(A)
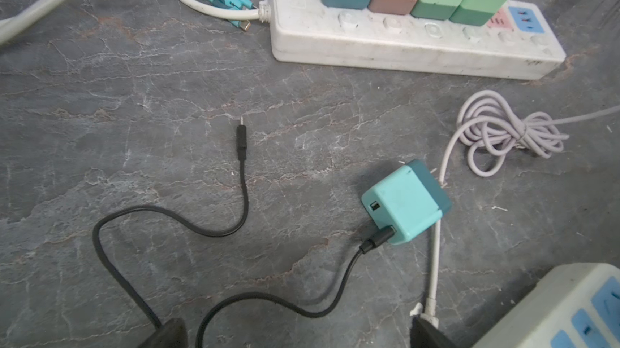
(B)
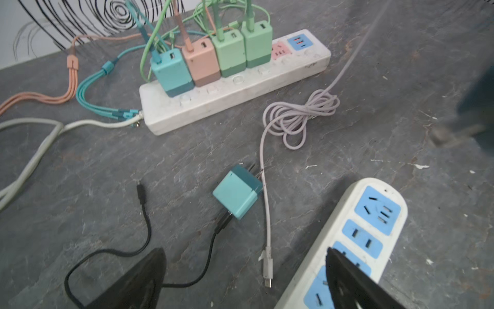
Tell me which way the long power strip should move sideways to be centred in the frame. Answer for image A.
left
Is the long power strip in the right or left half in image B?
right
